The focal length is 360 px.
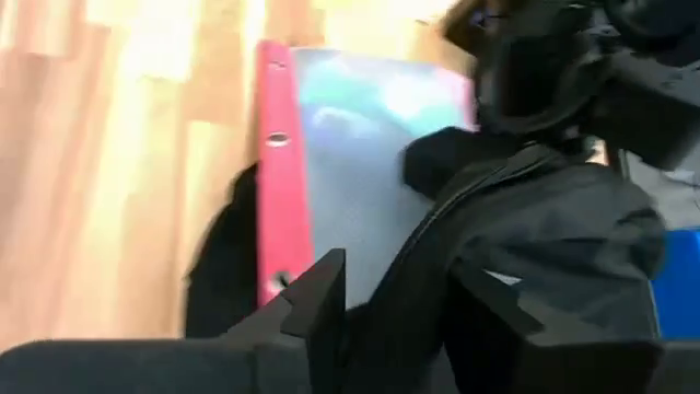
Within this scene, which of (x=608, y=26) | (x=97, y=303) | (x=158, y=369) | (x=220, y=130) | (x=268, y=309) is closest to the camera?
(x=158, y=369)

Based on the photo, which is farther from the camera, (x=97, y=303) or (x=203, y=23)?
(x=203, y=23)

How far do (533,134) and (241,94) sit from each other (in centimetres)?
25.7

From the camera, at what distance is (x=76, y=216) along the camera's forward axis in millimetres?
268

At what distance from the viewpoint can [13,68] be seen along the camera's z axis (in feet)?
0.891

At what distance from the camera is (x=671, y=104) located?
16.3cm

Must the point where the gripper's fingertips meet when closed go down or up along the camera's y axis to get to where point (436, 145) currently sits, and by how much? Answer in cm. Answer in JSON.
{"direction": "up", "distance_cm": 4.8}

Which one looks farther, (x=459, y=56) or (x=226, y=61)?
(x=459, y=56)

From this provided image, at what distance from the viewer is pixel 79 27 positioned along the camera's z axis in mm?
294

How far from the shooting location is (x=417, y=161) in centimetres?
19.4

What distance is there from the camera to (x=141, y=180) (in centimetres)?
29.0

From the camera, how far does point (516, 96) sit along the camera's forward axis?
0.203 m

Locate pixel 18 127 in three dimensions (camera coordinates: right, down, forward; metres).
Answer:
(-0.253, -0.055, 0.265)

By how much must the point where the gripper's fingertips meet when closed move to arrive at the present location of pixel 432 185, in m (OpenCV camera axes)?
(0.032, -0.026, 0.080)

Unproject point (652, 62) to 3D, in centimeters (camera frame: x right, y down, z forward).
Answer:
(14.8, -6.7, 17.3)

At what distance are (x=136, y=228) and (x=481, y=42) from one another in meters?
0.432

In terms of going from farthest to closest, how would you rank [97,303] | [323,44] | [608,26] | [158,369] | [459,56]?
1. [459,56]
2. [323,44]
3. [97,303]
4. [608,26]
5. [158,369]

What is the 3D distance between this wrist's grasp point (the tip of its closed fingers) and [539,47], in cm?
15.5

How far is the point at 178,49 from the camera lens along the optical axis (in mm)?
322

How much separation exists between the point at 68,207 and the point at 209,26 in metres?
0.201

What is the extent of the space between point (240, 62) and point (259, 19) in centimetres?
5.6

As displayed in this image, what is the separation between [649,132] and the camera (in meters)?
0.173

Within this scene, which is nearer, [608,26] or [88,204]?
[608,26]

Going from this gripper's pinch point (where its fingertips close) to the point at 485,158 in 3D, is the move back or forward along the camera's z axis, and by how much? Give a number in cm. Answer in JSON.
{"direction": "forward", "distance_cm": 6.7}

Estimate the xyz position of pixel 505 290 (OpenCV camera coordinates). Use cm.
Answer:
(3.3, 1.9, 7.5)

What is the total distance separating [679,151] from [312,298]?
0.195 meters

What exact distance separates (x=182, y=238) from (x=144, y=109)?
11.5cm
